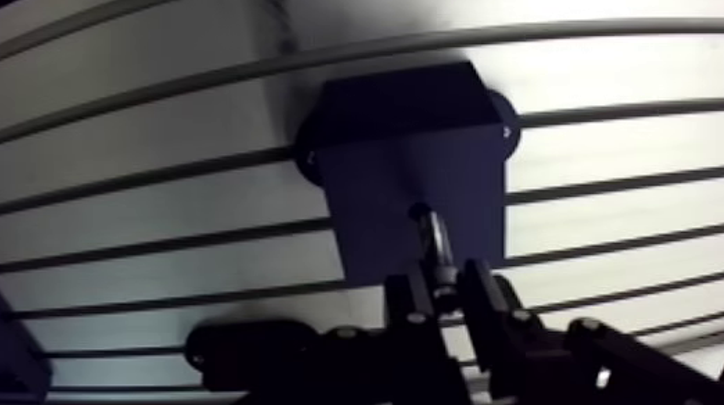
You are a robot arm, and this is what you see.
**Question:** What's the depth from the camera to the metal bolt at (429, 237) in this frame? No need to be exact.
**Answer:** 0.20 metres

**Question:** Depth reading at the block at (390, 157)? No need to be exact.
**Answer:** 0.21 metres

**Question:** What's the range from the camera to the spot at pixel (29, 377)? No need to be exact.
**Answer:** 0.37 metres

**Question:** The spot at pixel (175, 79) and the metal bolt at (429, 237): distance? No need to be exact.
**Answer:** 0.16 metres

